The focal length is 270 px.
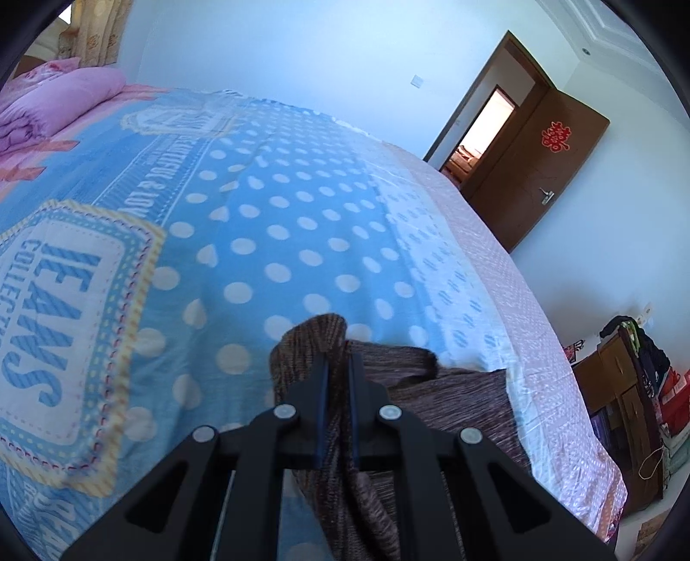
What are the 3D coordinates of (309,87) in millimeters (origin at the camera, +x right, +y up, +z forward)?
(-196, 1469, 1452)

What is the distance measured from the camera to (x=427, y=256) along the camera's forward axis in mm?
472

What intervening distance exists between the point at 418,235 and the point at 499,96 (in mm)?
4492

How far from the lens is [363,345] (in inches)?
10.80

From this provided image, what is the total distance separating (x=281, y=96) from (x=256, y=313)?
1899mm

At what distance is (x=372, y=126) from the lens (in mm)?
1767

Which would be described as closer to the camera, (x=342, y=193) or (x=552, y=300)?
(x=342, y=193)

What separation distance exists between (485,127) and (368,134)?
3.805 m

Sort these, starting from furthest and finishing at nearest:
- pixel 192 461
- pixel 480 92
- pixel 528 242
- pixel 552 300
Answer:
pixel 480 92, pixel 528 242, pixel 552 300, pixel 192 461

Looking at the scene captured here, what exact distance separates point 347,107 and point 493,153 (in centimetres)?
164.8

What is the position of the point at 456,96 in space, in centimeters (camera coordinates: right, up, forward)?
(98.9, 163.1, 154.9)

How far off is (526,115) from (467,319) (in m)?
2.822

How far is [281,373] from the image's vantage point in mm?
143

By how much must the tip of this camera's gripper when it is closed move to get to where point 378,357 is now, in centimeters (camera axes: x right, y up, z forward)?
(4.5, -3.2, 14.2)

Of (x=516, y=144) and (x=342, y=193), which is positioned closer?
(x=342, y=193)

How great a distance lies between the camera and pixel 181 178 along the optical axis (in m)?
0.329

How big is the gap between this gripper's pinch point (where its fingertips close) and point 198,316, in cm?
16.1

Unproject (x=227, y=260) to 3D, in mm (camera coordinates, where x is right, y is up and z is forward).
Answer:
(-124, 38, 281)

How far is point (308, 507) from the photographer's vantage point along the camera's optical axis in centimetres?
15.9

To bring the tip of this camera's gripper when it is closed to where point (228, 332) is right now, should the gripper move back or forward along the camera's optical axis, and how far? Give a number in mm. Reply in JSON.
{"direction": "forward", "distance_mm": 102}

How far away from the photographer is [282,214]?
14.78 inches

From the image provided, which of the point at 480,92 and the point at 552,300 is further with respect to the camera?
the point at 480,92

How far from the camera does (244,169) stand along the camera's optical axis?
0.408 meters

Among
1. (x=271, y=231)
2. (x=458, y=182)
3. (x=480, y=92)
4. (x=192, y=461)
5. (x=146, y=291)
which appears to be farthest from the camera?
(x=458, y=182)

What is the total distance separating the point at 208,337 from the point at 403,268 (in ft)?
0.982

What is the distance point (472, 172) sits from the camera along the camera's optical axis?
7.929 feet

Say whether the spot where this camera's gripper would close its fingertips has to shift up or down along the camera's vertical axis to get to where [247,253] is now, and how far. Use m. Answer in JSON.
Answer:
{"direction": "up", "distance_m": 0.084}
